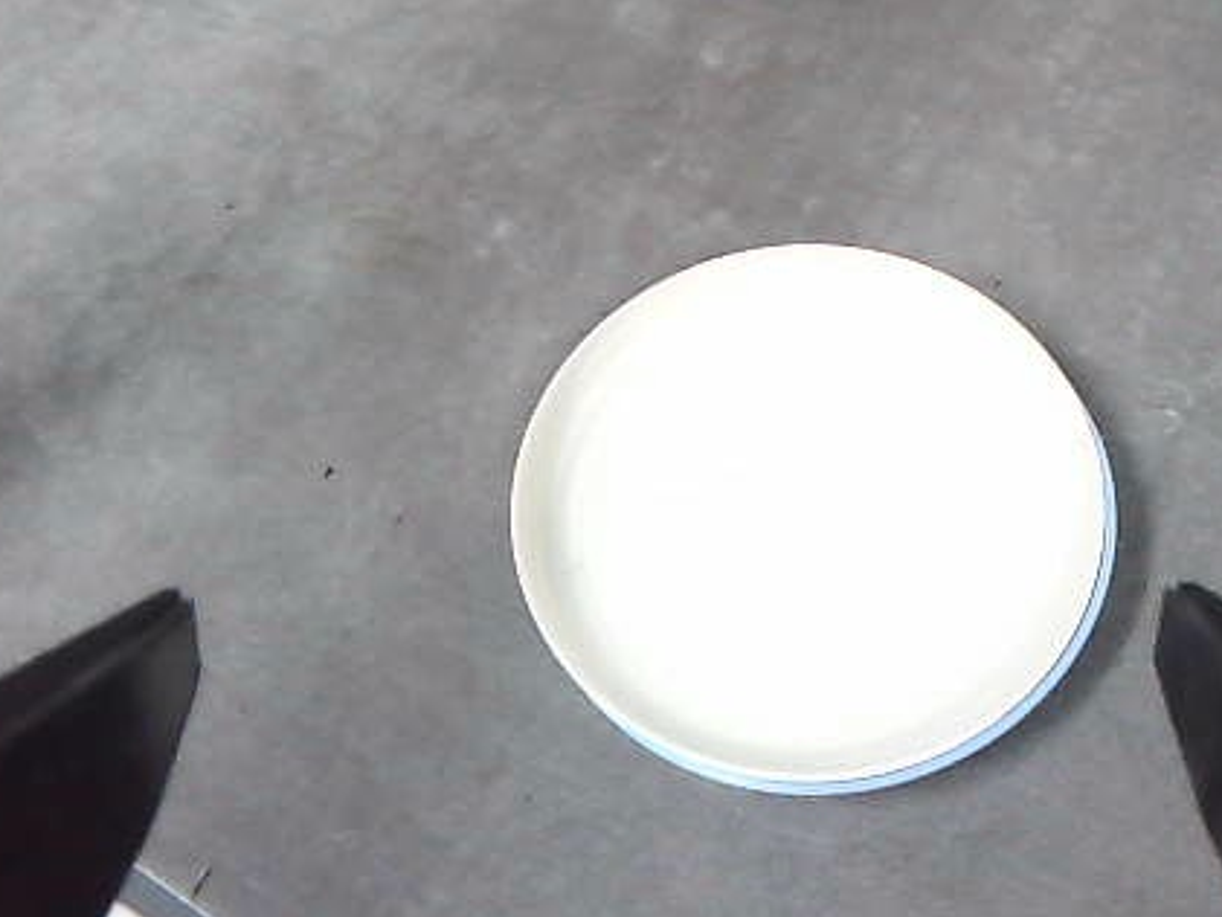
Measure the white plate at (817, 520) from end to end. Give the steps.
Physical span: about 20.0 cm
Endpoints: (612, 719), (1012, 319)
Span in pixels = sqrt((1012 - 612)^2 + (719 - 319)^2) = 566 px
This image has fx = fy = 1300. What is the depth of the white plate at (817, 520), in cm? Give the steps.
Distance = focal length * physical span / span in pixels = 1300 * 20.0 / 566 = 45.9 cm
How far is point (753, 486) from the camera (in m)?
0.475
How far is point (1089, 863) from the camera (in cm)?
38.9
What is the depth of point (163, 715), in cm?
11.7
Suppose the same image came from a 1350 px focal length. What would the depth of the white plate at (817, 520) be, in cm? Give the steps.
Distance = focal length * physical span / span in pixels = 1350 * 20.0 / 566 = 47.7 cm
